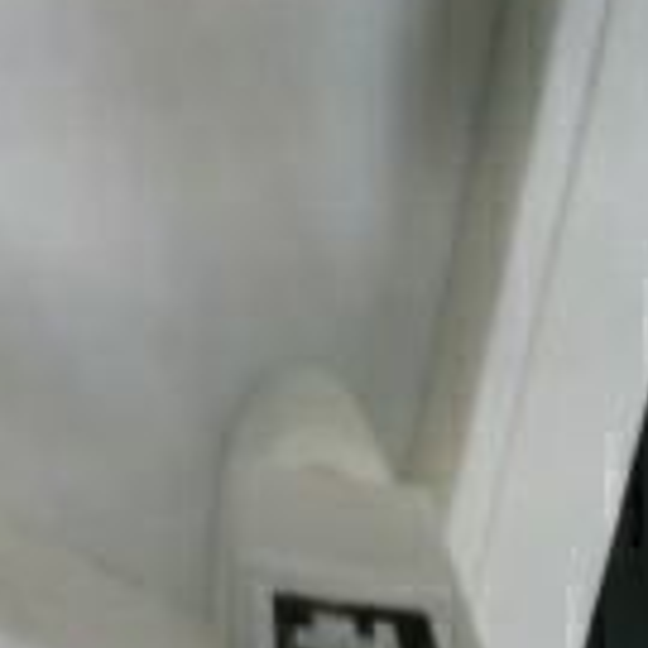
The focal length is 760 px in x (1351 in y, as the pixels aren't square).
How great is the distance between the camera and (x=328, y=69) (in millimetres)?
141

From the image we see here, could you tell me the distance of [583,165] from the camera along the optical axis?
0.401 ft

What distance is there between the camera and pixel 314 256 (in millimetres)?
145

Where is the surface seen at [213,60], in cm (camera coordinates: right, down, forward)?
(-2.0, -2.7, 13.9)

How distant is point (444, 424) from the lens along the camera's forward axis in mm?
137

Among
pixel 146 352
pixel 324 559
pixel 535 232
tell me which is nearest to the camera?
pixel 324 559

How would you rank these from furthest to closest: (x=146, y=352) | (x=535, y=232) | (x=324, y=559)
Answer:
1. (x=146, y=352)
2. (x=535, y=232)
3. (x=324, y=559)

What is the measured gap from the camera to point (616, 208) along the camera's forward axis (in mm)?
124

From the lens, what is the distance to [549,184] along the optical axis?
0.400 ft

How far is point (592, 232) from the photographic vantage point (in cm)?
12.4

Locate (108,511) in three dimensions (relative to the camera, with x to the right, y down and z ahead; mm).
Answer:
(-42, 21, 146)

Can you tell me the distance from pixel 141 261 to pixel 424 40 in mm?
57

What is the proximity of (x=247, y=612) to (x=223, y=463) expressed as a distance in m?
0.060

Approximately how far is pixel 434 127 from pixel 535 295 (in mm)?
31

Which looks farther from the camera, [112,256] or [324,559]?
[112,256]

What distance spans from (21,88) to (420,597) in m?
0.088

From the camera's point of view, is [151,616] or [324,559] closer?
[324,559]

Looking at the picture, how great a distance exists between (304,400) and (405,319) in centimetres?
2.4

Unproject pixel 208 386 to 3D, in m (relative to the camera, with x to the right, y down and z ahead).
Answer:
(-0.022, 0.007, 0.145)

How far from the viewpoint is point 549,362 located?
12.6cm

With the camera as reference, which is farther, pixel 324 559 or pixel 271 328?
pixel 271 328

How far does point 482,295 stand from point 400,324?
0.072ft

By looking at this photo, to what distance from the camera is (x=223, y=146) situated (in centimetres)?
14.1
